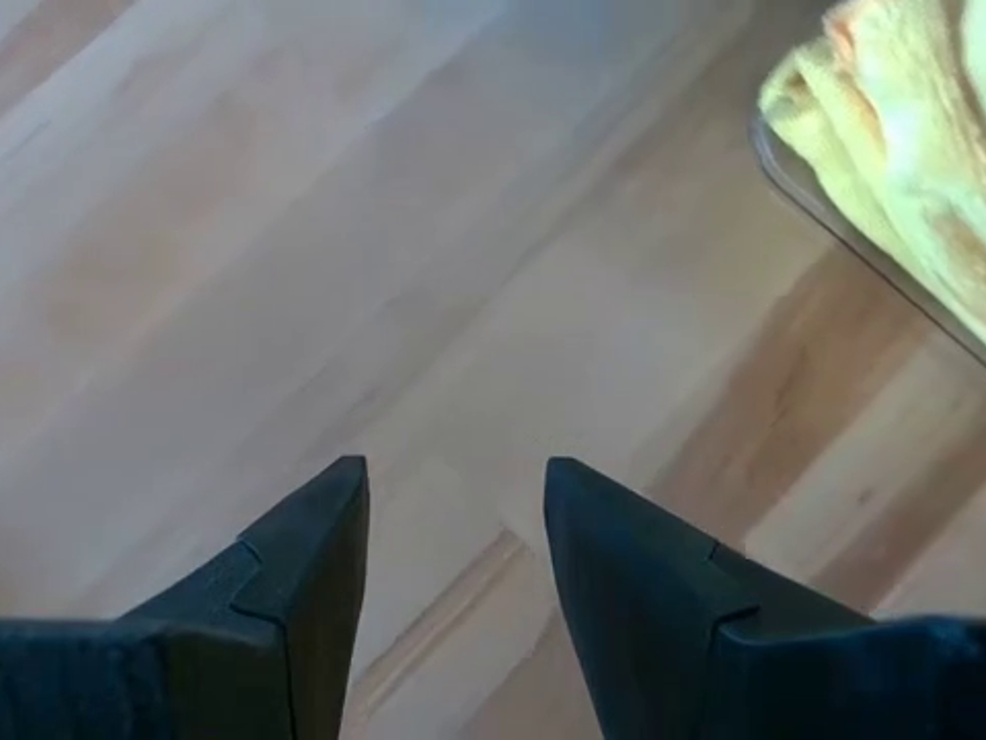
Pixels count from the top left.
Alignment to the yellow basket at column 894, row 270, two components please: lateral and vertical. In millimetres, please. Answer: right 152 / up 14
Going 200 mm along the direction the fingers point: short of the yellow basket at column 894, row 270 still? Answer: no
